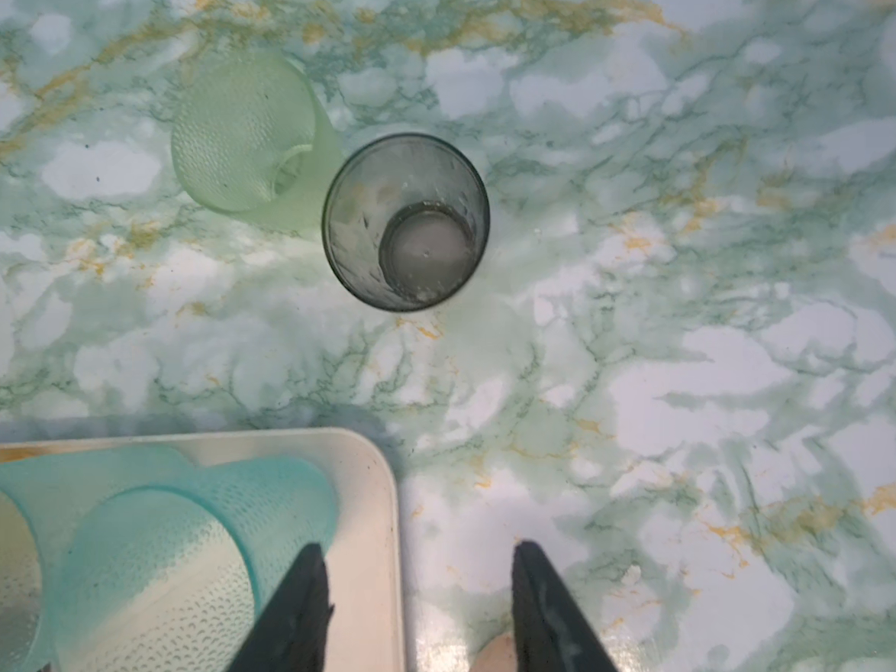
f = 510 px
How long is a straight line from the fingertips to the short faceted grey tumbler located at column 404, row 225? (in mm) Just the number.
218
